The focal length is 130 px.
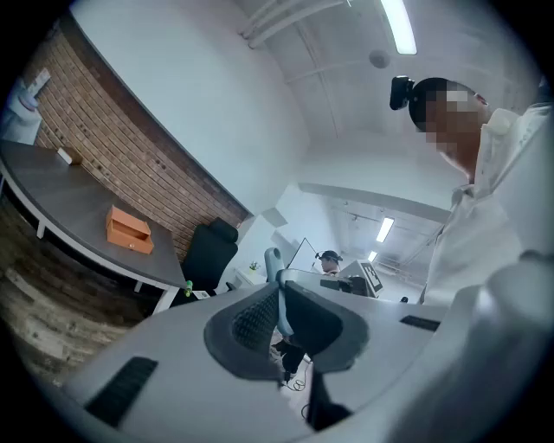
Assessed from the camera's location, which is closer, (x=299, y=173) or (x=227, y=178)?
(x=227, y=178)

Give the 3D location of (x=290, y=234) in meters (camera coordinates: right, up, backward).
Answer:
(0.214, -0.273, -2.327)

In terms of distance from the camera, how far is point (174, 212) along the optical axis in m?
1.034

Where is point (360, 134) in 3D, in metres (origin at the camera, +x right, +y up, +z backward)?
(1.273, 1.328, -1.621)

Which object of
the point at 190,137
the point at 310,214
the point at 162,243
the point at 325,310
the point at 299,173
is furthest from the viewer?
the point at 310,214

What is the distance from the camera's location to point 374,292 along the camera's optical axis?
151 mm

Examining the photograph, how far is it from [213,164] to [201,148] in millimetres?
184

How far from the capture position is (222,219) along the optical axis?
1359 millimetres

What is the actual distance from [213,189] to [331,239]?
3988mm

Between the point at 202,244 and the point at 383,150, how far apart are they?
2.348m

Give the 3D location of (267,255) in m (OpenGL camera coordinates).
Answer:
(-0.013, -0.043, -0.153)

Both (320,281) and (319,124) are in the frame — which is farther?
(319,124)

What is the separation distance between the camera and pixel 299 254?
94.90 inches

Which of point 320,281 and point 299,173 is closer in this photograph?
point 320,281

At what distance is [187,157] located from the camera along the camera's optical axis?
99.1cm

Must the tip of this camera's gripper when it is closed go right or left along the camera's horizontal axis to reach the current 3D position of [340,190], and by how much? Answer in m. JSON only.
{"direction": "right", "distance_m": 0.722}

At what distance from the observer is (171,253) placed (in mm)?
713

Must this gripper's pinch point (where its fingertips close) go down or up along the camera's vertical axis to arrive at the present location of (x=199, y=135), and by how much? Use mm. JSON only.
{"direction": "up", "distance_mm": 782}

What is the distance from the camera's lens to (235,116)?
108.1cm

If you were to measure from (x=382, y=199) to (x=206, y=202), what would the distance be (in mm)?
1829

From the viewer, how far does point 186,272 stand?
100.7 centimetres

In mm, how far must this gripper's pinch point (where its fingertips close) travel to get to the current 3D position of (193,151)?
1262

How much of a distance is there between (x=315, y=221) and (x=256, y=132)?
224.5cm

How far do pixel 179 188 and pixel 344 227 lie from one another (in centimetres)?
435.4

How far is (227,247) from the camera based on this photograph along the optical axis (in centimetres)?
135.2

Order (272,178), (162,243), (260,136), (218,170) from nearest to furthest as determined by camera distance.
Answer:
(162,243) < (218,170) < (260,136) < (272,178)

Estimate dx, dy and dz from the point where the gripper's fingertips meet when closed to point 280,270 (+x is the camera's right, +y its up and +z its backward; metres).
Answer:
(-0.006, -0.005, -0.035)
